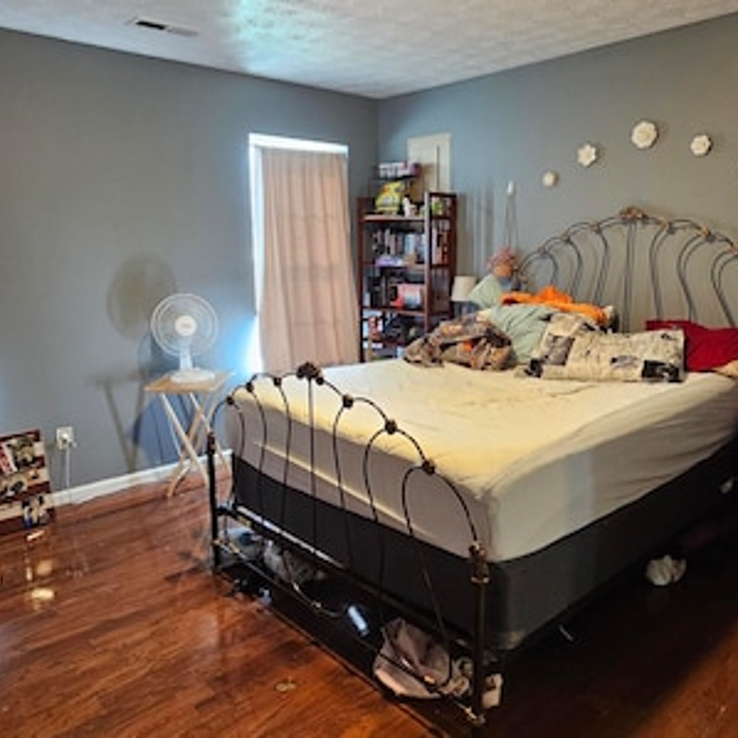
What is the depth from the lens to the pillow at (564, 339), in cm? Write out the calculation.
Edges: (579, 314), (531, 363)
Real size across the view ≈ 33.7 cm
Size in the image = √((579 - 531)² + (363 - 314)²) = 69 px
Focal length ≈ 670 px
Depth = focal length × real size / size in the image = 670 × 33.7 / 69 = 327.2 cm
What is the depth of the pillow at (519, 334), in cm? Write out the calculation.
Edges: (479, 313), (555, 313)
Real size across the view ≈ 40.0 cm
Size in the image = 555 - 479 = 76 px
Depth = focal length × real size / size in the image = 670 × 40.0 / 76 = 352.6 cm
